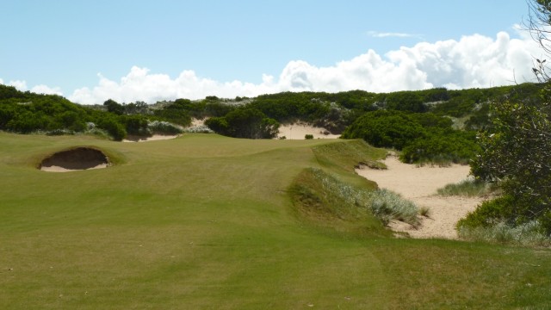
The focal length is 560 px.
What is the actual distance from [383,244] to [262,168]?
39.5 ft

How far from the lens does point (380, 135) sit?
52.8 meters

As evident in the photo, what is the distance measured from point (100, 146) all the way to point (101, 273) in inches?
741

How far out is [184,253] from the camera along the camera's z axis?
42.5 ft

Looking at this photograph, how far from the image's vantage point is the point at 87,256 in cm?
1231

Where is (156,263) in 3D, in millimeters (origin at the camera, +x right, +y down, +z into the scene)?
(-2560, 2319, 12055)

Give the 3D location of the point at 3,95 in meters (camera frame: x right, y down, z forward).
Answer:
(-30.17, -6.65, 62.38)

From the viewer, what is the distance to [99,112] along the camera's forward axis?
59.1 meters

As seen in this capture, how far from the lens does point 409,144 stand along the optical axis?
166 ft

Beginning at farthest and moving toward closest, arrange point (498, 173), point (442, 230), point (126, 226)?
1. point (442, 230)
2. point (126, 226)
3. point (498, 173)

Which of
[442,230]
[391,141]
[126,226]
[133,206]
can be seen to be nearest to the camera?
[126,226]

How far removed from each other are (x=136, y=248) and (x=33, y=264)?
7.95 feet

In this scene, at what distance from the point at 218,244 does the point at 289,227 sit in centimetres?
384

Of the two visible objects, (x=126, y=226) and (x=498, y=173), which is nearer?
(x=498, y=173)

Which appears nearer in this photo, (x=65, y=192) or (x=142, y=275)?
(x=142, y=275)

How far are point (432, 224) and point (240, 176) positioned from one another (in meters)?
8.59

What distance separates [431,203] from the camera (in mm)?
29359

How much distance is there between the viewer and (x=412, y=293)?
10.2 meters

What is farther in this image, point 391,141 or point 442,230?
point 391,141

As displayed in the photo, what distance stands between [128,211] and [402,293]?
408 inches

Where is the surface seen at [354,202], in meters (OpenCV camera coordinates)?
(3.31, 2.01, 23.59)

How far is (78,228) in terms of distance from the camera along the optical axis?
15.2 m

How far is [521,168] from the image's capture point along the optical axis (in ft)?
29.8
